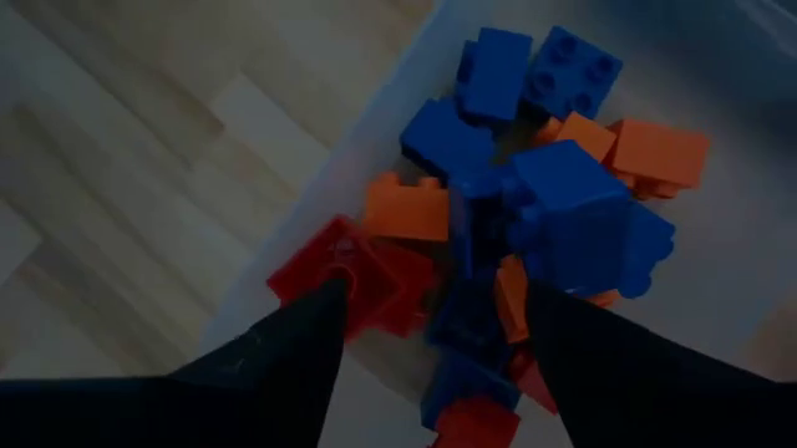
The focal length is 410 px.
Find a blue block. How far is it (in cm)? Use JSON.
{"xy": [574, 70], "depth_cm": 15.7}
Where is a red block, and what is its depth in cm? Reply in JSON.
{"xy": [524, 367], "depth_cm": 14.9}
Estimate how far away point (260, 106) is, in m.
0.184
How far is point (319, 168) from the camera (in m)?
0.184
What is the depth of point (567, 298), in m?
0.092
